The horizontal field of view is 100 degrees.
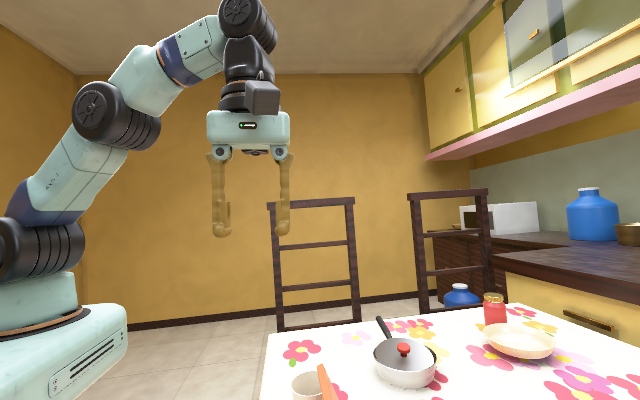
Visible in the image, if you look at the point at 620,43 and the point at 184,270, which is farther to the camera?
the point at 184,270

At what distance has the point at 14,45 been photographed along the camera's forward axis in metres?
2.48

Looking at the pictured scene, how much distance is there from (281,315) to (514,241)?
1915 mm

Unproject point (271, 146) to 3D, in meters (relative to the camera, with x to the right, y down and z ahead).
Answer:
(-0.054, -0.059, 0.301)

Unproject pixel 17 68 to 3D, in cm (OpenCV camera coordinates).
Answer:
(-277.6, -120.7, 248.9)

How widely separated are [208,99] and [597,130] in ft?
12.97

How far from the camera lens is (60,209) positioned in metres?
0.36

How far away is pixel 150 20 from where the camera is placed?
244.9 cm

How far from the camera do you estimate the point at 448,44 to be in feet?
9.60

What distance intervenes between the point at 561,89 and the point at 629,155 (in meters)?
0.70

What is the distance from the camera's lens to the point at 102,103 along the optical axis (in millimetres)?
308

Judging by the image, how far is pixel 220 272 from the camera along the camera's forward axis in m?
3.30

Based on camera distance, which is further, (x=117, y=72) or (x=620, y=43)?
(x=620, y=43)

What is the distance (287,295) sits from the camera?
338.0 centimetres

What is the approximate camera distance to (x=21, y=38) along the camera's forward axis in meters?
2.55

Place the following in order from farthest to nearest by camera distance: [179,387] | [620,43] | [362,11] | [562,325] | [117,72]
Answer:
[362,11]
[179,387]
[620,43]
[562,325]
[117,72]

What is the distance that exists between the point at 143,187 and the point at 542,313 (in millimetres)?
3740

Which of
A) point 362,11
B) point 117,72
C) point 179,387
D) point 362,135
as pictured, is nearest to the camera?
point 117,72

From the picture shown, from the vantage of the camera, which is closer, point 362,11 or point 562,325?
point 562,325

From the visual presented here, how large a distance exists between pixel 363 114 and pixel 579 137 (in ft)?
7.21

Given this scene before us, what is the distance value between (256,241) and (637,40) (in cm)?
339.9

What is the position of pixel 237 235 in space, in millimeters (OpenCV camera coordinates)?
(-1017, 438, 3345)

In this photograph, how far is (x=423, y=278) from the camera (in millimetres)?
1392
